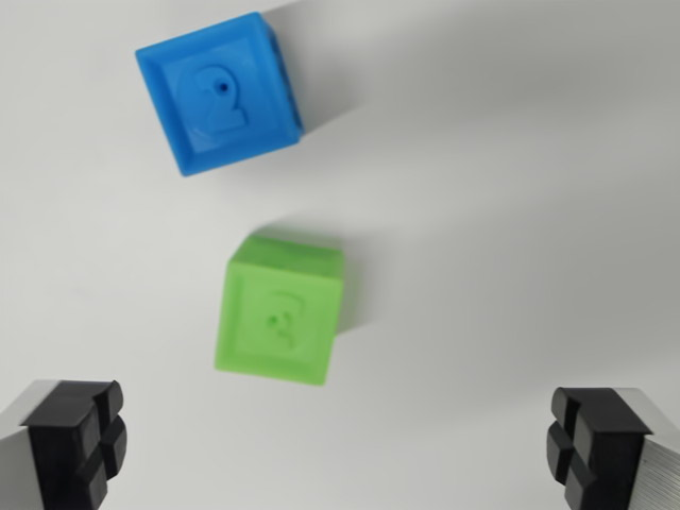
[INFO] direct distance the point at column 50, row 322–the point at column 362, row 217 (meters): 0.187
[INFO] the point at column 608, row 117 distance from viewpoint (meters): 0.278
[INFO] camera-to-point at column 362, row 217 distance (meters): 0.292
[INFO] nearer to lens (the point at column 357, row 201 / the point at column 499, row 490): point at column 357, row 201
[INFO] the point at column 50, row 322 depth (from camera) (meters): 0.308
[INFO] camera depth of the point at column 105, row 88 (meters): 0.274
